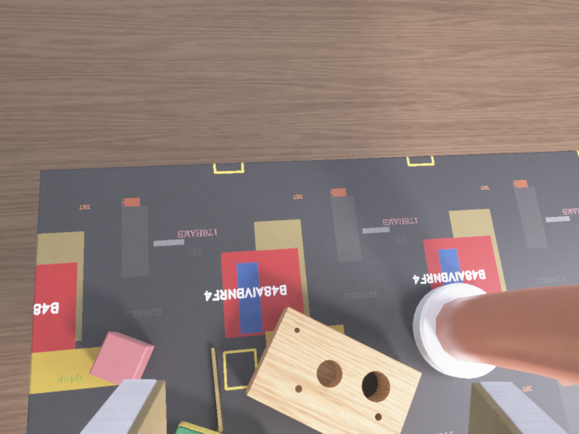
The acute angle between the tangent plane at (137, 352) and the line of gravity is 90°.
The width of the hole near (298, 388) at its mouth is 0.6 centimetres.
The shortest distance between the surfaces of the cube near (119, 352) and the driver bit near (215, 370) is 5.0 centimetres.
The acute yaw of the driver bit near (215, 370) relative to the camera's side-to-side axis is 82°.
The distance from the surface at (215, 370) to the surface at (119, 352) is 8.6 centimetres.
